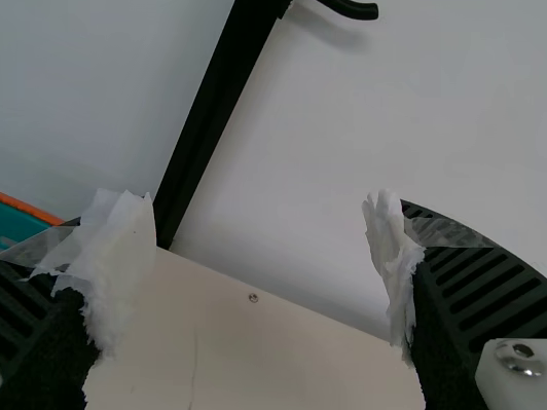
> quick q: point (74,69) under 0.3 m from the cam?
A. Yes
B. No
B.
> quick q: point (170,312) under 0.95 m from the cam?
A. Yes
B. No
A.
> quick q: point (475,151) under 0.28 m from the cam?
A. No
B. Yes
A.
